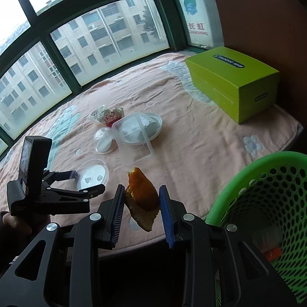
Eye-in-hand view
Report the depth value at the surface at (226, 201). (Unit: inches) 6.1 inches
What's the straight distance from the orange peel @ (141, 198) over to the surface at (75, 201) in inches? 4.6 inches
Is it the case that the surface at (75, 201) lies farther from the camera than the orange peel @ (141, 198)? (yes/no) yes
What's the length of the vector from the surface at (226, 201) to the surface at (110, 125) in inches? 11.7 inches
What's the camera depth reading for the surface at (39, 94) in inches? 22.9 inches
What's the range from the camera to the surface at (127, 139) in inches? 11.3 inches
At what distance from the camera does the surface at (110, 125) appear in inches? 13.5 inches
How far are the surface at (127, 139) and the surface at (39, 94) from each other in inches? 28.3 inches
